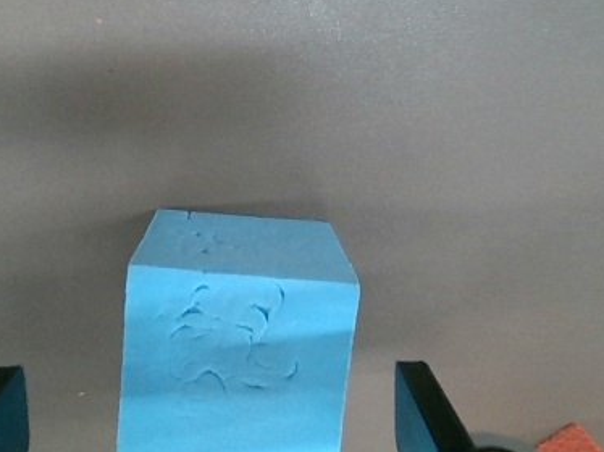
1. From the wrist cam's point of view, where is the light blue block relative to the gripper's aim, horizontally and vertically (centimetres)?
right: 1 cm, up: 2 cm
